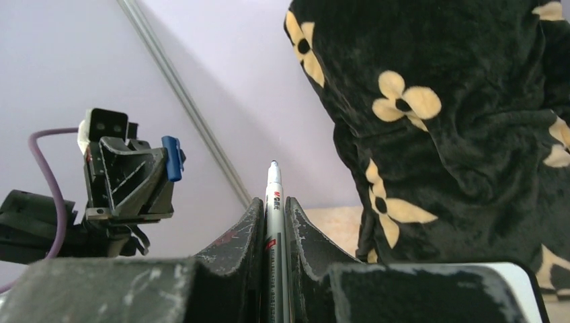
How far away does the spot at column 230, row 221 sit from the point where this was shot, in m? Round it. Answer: around 1.01 m
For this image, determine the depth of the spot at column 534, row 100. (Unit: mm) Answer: around 375 mm
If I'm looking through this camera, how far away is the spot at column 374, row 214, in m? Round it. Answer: around 0.54 m
